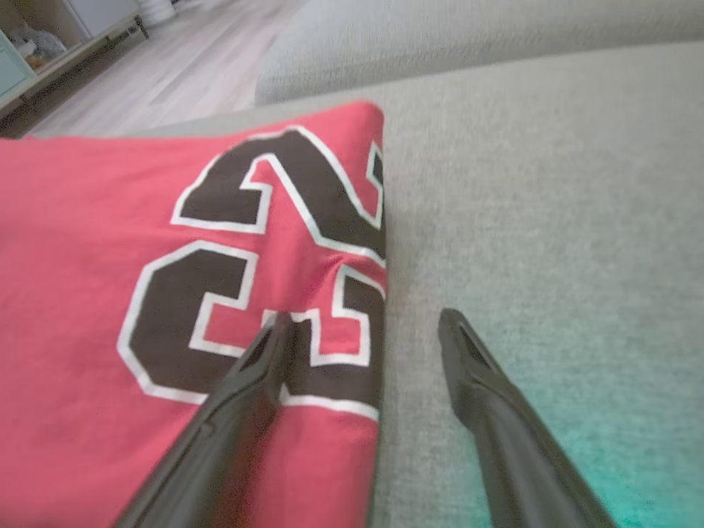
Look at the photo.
Tell me how far it is between pixel x=90, y=191 and pixel x=15, y=386. (Unit: m)
Answer:
0.067
Tell me how far it is between pixel x=159, y=482 and pixel x=534, y=372. (Unit: m)
Answer:
0.087
Tell me how far it is between pixel x=606, y=112 and pixel x=460, y=420. (Unit: m)
Answer:
0.159
